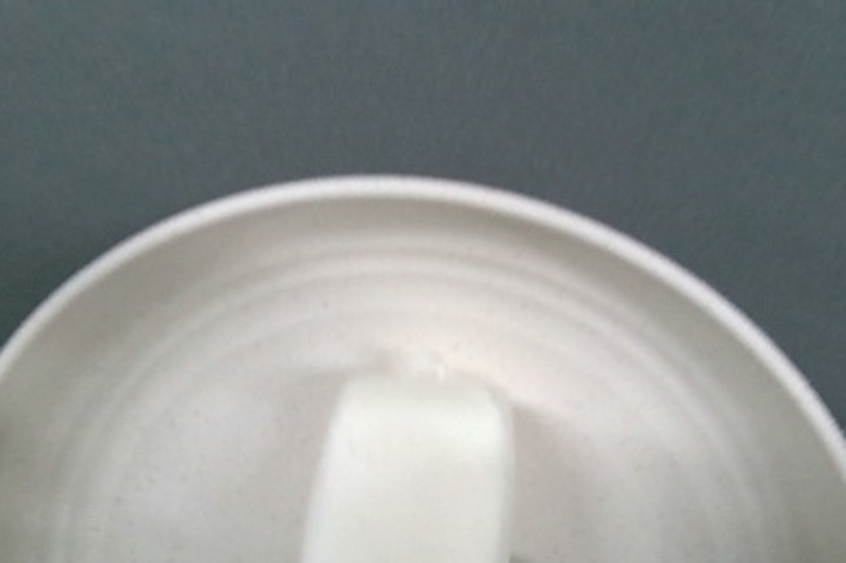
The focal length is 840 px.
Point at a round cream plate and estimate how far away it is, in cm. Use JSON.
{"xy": [122, 291], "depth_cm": 16.5}
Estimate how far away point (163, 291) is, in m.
0.169
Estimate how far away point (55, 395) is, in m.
0.173
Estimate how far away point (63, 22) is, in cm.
17.7
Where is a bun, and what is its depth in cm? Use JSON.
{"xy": [403, 551], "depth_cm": 15.6}
